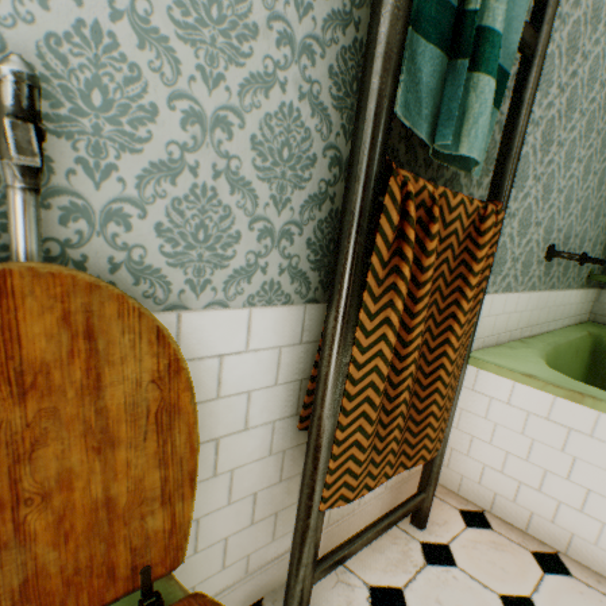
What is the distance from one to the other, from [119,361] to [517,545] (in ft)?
7.00

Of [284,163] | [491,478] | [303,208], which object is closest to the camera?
[284,163]

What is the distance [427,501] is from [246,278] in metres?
1.52

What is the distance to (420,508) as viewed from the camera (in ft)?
6.67

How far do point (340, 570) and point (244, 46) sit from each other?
188 cm

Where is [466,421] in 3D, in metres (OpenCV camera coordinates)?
(0.95, 0.69, 2.34)

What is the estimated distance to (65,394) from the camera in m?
0.83

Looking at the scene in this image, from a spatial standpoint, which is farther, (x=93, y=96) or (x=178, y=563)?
(x=178, y=563)

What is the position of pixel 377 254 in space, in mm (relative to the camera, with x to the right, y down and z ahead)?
(210, -129, 1203)

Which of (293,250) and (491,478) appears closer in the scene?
(293,250)

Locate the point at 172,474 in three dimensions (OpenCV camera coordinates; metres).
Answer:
(-0.29, 0.39, 0.98)

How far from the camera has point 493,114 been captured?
1.55 meters

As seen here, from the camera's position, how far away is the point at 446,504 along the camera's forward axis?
7.45 ft

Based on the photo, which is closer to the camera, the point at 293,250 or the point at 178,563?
the point at 178,563

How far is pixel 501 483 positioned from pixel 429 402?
99cm

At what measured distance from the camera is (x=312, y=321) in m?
1.45

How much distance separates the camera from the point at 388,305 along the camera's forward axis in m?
1.28

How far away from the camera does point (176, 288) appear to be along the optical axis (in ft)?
3.60

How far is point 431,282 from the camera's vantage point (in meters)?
1.43

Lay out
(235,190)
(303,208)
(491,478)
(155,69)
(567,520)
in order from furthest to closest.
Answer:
(491,478)
(567,520)
(303,208)
(235,190)
(155,69)

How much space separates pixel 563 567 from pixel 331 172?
2.11 meters

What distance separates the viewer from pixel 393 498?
2.17m

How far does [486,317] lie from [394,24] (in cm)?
177
